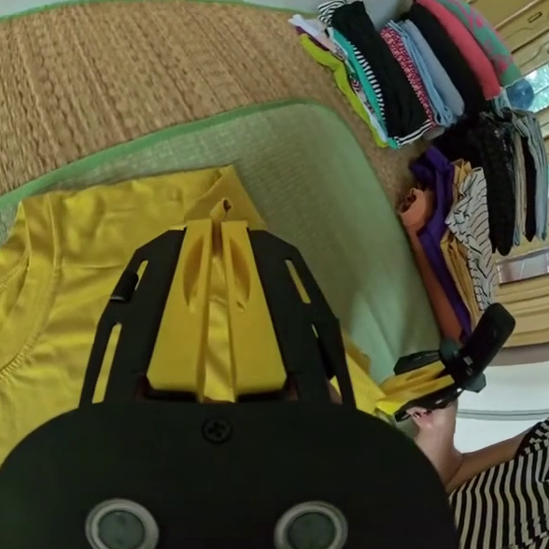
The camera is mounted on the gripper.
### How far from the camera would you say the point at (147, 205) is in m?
about 0.19 meters

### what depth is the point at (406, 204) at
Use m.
about 0.42 meters

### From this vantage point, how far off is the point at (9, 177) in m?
about 0.12 meters

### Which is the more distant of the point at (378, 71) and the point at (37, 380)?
the point at (378, 71)

